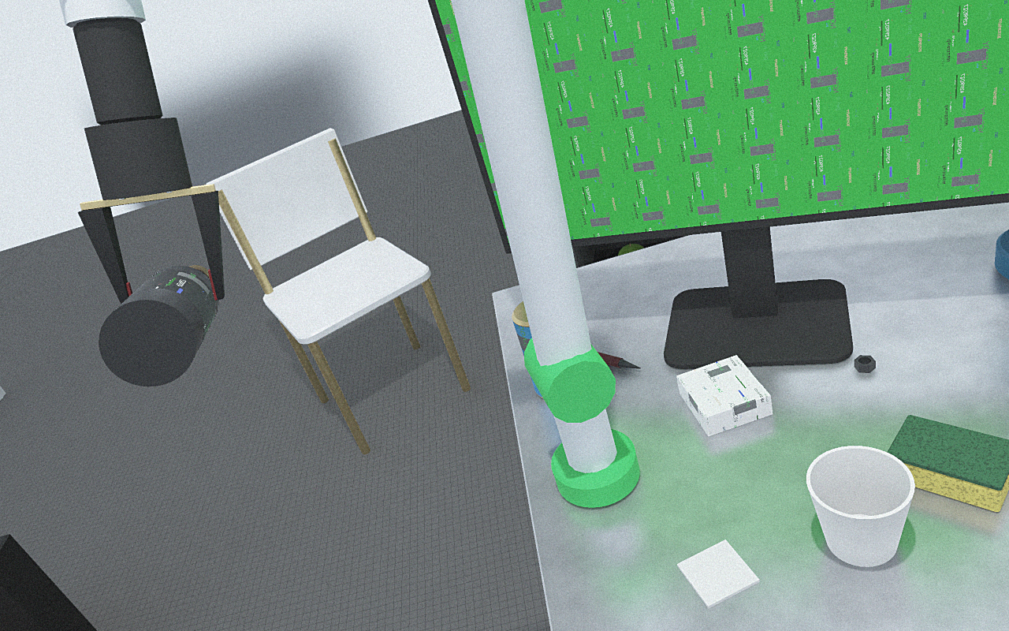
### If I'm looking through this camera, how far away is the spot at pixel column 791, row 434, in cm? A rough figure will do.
Approximately 80 cm

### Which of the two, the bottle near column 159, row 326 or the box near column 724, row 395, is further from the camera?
The box

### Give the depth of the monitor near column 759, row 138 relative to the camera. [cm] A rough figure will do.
Approximately 83 cm

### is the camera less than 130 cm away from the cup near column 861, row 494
Yes

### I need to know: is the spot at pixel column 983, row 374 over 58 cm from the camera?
Yes

